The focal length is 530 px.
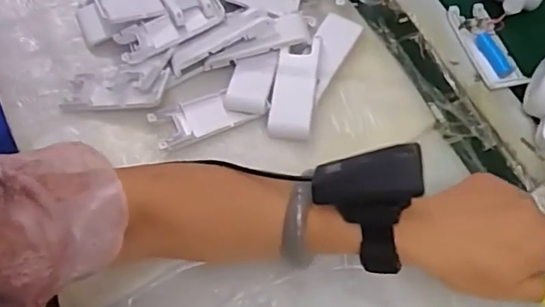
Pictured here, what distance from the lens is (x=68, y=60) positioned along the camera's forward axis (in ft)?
1.76

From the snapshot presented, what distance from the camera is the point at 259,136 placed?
1.597ft

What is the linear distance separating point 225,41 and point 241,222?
19.4 cm

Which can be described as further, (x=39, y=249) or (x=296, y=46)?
(x=296, y=46)

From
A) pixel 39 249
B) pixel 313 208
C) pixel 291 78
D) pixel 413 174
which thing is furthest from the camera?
pixel 291 78

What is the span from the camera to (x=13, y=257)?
28.5 cm

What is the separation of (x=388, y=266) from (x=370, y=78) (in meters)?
0.21

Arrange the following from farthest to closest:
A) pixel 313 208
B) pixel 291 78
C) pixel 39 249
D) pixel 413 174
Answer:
1. pixel 291 78
2. pixel 313 208
3. pixel 413 174
4. pixel 39 249

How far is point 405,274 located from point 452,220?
8.0 centimetres

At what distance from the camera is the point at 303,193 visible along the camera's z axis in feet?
1.21

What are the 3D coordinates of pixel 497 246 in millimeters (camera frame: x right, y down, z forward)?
(152, 63, 360)

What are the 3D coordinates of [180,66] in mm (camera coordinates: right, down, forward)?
(-85, -80, 493)

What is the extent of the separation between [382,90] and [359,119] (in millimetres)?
38

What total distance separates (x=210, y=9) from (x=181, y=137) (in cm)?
12.9

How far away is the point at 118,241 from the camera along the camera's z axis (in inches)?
13.88

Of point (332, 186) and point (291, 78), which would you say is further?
point (291, 78)

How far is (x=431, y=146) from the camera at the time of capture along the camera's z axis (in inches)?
18.99

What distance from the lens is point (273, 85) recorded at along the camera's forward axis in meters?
0.49

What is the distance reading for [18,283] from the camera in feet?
0.94

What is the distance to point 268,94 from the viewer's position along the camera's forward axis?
48.7cm

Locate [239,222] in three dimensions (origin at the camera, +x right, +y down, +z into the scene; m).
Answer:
(-0.023, 0.048, 0.371)

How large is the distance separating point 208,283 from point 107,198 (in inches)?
5.18

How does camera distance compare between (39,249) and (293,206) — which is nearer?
(39,249)
